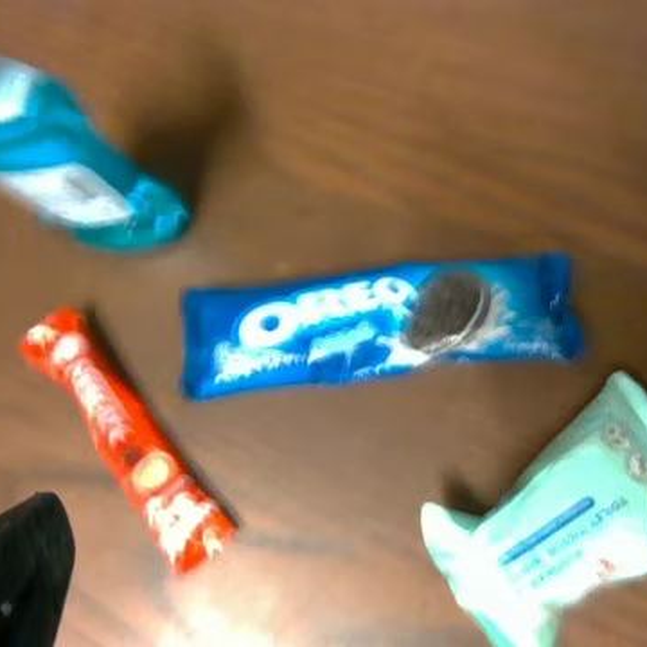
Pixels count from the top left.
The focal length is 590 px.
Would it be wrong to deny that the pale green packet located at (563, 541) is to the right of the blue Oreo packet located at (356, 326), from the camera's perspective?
Yes.
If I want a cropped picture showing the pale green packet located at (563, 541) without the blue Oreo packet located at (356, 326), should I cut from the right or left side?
Left.
